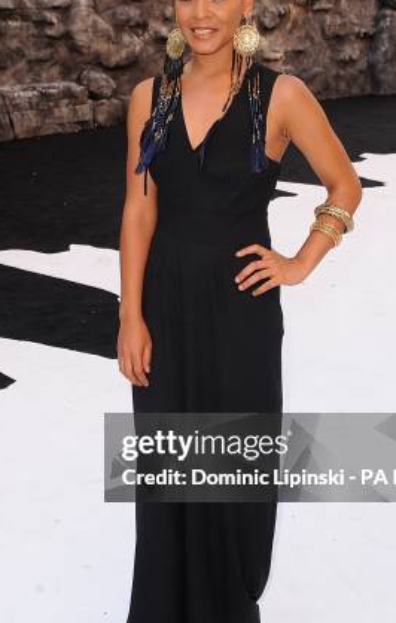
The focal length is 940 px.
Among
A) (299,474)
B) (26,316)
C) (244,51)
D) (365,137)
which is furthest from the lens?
(365,137)

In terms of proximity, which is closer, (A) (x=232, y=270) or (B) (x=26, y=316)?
(A) (x=232, y=270)

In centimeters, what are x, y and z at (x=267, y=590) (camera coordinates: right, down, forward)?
(16, 64, 215)

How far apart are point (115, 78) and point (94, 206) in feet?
15.3

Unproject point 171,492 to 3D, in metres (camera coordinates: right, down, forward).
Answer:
(-0.05, 0.33, 1.69)

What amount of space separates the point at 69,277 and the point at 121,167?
10.5 ft

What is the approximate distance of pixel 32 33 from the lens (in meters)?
9.43

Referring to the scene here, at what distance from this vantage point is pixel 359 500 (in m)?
2.53

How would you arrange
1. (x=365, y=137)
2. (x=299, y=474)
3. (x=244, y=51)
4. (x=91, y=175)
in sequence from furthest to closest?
1. (x=365, y=137)
2. (x=91, y=175)
3. (x=299, y=474)
4. (x=244, y=51)

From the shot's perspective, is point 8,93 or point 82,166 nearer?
point 82,166

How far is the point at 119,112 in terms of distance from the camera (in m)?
10.3

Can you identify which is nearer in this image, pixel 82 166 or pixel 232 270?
pixel 232 270

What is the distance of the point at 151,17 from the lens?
10.5 m

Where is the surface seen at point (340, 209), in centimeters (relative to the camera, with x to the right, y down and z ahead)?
(25, -18, 166)

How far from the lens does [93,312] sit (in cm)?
405

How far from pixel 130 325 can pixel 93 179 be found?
550cm

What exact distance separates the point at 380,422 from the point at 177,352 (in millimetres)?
1459

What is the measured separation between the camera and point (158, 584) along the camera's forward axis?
170cm

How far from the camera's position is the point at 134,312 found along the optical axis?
1663 mm

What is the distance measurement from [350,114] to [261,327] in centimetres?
971

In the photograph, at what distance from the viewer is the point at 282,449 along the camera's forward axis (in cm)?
183

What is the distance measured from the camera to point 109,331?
3.82 metres

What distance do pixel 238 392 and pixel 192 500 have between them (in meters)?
0.21
